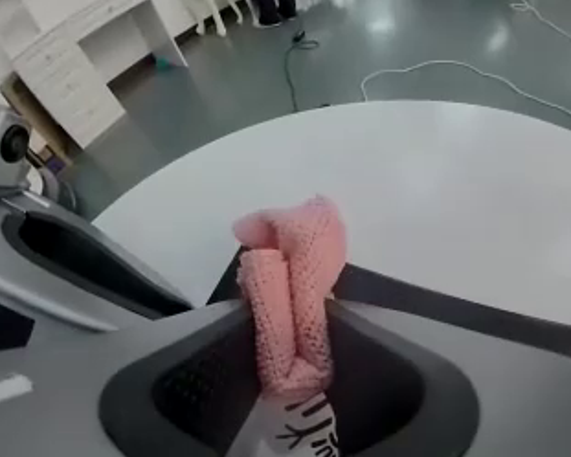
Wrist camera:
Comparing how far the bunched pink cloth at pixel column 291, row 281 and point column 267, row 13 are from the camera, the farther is point column 267, row 13.
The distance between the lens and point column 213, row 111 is 1455 millimeters.
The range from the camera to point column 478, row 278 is 114 millimeters.
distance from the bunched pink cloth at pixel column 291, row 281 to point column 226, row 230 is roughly 88 millimeters
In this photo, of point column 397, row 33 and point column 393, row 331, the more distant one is point column 397, row 33.
